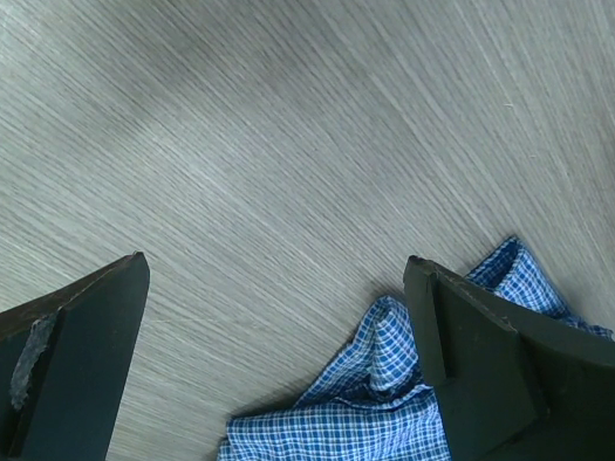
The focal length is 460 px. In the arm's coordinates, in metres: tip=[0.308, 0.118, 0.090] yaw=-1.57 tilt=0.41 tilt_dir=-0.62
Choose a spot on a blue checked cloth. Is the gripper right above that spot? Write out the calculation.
Blue checked cloth: at (362, 432)
Going straight down, the gripper lands at: (239, 169)
Gap right in the picture ≈ 0.063 m
Gap up in the picture ≈ -0.169 m
Picture right, in the arm's axes = (cos(yaw), sin(yaw)) = (cos(-1.57), sin(-1.57)) = (0.001, -1.000)
Picture up, in the arm's axes = (-sin(yaw), cos(yaw)) = (1.000, 0.001)
Move = gap right × picture right + gap up × picture up = 0.063 × (0.001, -1.000) + (-0.169) × (1.000, 0.001) = (-0.169, -0.063) m
New position = tip + move = (0.308, 0.118) + (-0.169, -0.063) = (0.139, 0.055) m
Distance to move = √((-0.169)² + (-0.063)²) = 0.180 m
Lined up (within 0.02 m)? 0.180 ≥ 0.02, so no
